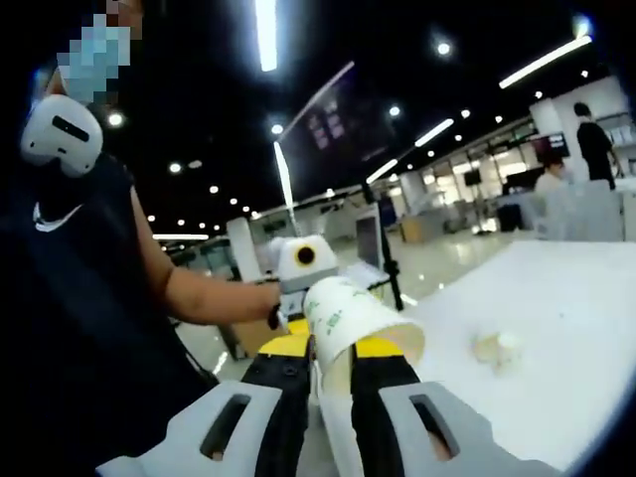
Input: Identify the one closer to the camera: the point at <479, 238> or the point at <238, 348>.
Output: The point at <238, 348>.
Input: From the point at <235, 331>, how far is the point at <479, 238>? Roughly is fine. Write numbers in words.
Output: Four hundred ninety-four centimetres.
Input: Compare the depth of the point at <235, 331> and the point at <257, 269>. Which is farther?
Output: The point at <257, 269>.
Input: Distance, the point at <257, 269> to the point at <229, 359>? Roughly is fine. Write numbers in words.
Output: Five hundred ten centimetres.
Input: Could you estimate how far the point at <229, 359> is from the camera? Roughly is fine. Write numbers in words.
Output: Two hundred ten centimetres.
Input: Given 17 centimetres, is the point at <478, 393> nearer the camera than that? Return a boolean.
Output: False
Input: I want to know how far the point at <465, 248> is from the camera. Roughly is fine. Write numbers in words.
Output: Three hundred sixty-six centimetres.
